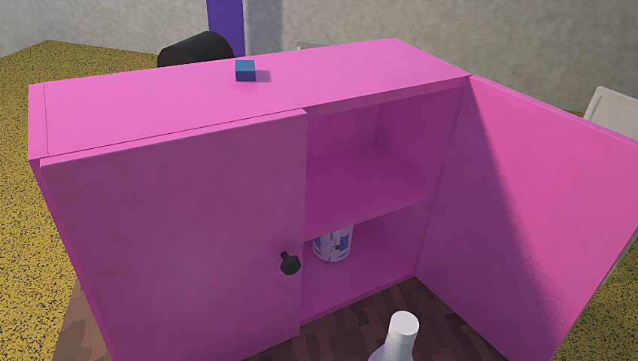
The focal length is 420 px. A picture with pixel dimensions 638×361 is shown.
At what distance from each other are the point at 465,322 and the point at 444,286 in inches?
2.66

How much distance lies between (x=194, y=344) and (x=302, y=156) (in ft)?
1.00

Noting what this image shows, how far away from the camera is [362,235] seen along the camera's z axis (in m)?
0.87

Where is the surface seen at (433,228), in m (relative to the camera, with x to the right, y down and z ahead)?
(0.197, 0.082, 0.716)

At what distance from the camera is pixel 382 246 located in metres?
0.84

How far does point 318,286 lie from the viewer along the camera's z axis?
0.75m

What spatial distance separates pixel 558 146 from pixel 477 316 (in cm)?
33.3

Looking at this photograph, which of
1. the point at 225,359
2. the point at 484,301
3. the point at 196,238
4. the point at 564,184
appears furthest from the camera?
the point at 484,301

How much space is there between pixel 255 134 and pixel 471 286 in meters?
0.46

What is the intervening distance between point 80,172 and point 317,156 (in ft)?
1.42

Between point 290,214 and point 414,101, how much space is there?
0.954ft

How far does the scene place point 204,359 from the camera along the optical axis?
594 millimetres

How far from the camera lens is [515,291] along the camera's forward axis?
2.008ft

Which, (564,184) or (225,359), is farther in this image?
(225,359)

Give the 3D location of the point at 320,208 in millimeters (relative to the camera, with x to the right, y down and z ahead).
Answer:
(3, 42, 626)

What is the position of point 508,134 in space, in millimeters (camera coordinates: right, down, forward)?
(248, -60, 544)

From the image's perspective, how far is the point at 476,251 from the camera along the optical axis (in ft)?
2.14

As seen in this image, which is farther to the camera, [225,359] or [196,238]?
[225,359]

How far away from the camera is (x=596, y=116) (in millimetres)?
1810

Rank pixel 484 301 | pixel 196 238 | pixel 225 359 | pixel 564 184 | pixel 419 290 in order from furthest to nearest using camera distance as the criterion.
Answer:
pixel 419 290, pixel 484 301, pixel 225 359, pixel 564 184, pixel 196 238

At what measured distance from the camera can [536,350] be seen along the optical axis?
2.014 ft

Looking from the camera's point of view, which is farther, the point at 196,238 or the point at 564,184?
the point at 564,184

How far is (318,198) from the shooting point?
64.5cm
